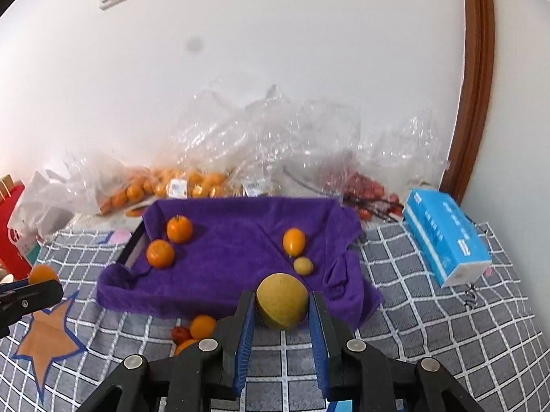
If the blue tissue pack were picked up and set down at the yellow-green round fruit at [282, 301], it would have traveled across the image to the left.
The answer for where the blue tissue pack is vertically in the image relative to the yellow-green round fruit at [282, 301] is up.
the blue tissue pack is the destination; in depth from the camera, the yellow-green round fruit at [282, 301] goes farther
